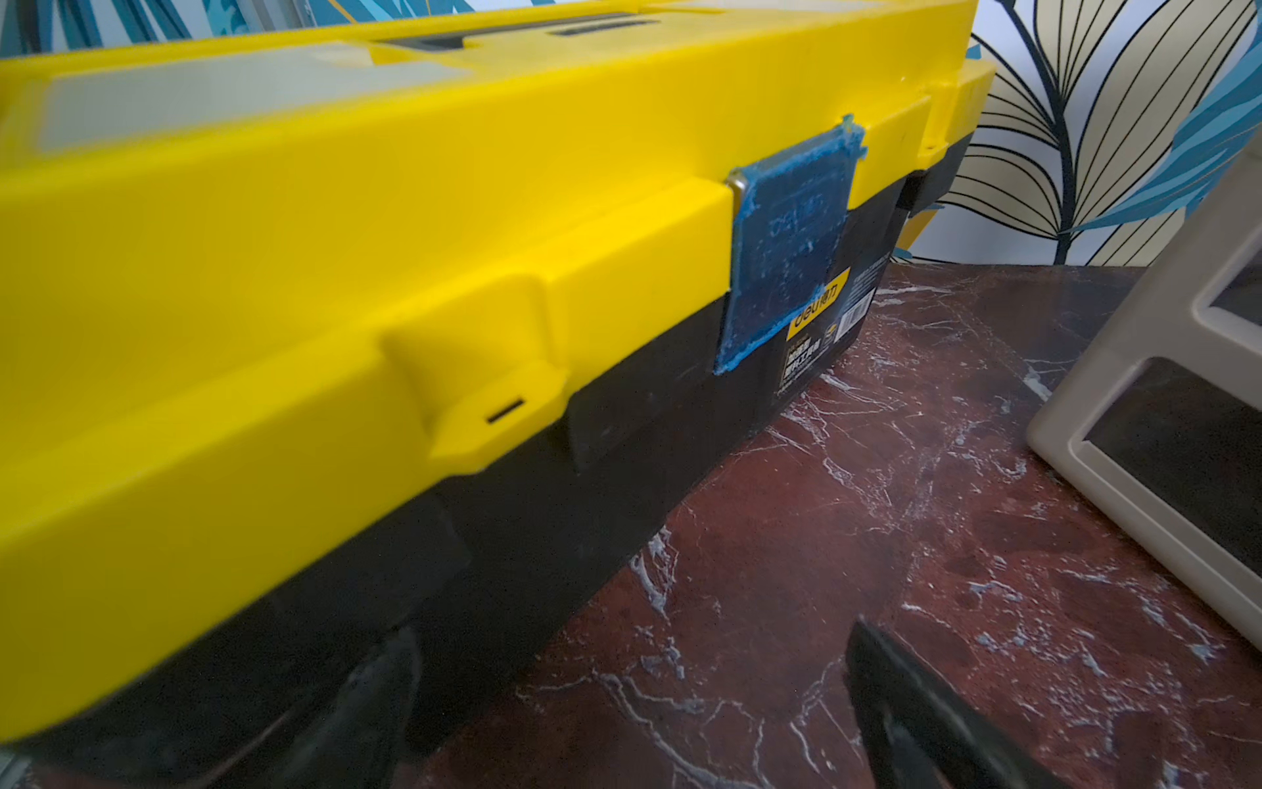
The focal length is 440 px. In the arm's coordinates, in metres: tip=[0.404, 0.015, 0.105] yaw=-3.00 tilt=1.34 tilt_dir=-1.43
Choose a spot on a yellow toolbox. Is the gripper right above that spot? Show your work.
Yellow toolbox: at (378, 256)
Going straight down, the gripper lands at: (629, 762)
Error right in the picture ~ -0.036 m
Error up in the picture ~ 0.021 m
Picture right, in the arm's axes = (cos(yaw), sin(yaw)) = (cos(-3.00), sin(-3.00)) = (-0.990, -0.141)
Picture up, in the arm's axes = (-sin(yaw), cos(yaw)) = (0.141, -0.990)
Move = error right * picture right + error up * picture up = -0.036 * (-0.990, -0.141) + 0.021 * (0.141, -0.990) = (0.039, -0.016) m
New position = tip + move = (0.404, 0.015) + (0.039, -0.016) = (0.443, -0.001) m
Length of the move = sqrt(0.039**2 + (-0.016)**2) = 0.042 m
Lined up (within 0.02 m)? 0.042 >= 0.02, so no
